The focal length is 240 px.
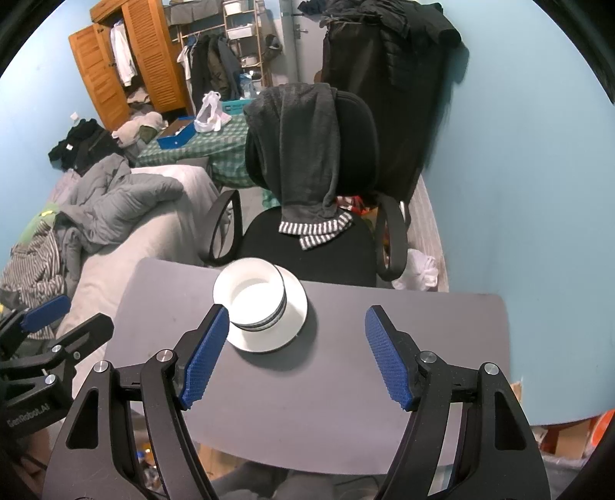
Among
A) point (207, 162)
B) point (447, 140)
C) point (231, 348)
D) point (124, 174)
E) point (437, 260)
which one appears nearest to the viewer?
point (231, 348)

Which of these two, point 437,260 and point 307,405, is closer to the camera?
point 307,405

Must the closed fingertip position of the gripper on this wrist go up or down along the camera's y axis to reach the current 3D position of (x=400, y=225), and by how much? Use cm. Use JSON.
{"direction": "up", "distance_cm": 9.9}

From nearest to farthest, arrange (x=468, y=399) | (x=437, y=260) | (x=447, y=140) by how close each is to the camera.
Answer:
(x=468, y=399)
(x=447, y=140)
(x=437, y=260)

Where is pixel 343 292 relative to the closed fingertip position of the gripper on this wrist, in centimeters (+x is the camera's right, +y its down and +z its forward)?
(8.9, 5.0, 32.3)

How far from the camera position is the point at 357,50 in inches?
23.21

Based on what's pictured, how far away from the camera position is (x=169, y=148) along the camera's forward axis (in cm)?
139.3

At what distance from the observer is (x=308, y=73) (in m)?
2.07

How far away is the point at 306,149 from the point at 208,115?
1227mm

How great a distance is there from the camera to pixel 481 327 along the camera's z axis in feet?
1.21

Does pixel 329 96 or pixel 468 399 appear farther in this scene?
pixel 329 96

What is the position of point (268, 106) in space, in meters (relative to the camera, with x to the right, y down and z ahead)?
(-0.084, -0.412, 0.592)

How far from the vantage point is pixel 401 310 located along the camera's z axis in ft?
1.38

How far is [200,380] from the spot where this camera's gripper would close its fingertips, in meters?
0.07

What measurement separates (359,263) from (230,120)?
1442 mm

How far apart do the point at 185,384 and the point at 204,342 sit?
2.2 cm

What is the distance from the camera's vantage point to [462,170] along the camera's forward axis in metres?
0.61

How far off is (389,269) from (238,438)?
0.50m

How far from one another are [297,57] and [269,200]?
1.78 meters

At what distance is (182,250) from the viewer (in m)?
1.02

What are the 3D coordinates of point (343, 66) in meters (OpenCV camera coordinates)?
(0.167, -0.657, 0.654)

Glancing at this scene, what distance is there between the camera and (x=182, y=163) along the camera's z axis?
1368 mm

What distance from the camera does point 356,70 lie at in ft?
2.17

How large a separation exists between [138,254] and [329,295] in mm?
816

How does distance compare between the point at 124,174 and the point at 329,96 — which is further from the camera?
the point at 124,174

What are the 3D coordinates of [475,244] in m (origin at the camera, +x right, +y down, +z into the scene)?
(0.525, -0.013, 0.551)

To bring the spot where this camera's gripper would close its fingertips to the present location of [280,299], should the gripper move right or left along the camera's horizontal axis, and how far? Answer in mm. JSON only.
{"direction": "left", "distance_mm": 25}
